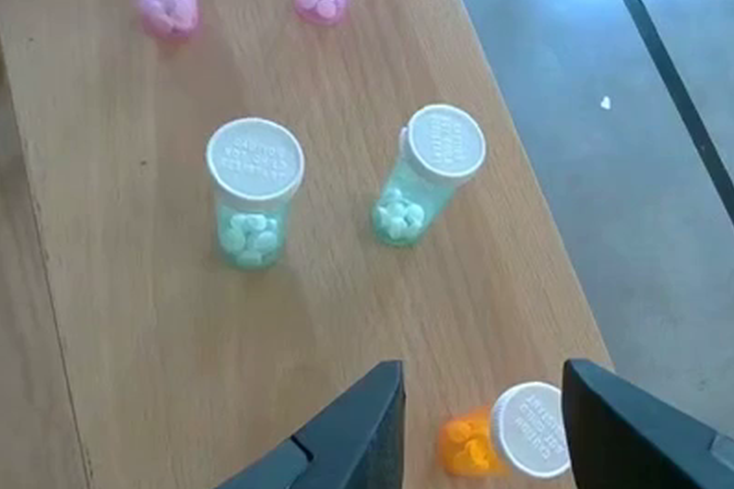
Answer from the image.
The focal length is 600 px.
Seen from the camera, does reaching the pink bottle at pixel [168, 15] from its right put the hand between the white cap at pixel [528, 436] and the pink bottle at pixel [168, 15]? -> yes
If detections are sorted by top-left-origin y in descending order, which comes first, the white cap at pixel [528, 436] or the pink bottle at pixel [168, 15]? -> the white cap
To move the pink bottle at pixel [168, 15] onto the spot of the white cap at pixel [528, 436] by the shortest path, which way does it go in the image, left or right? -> right
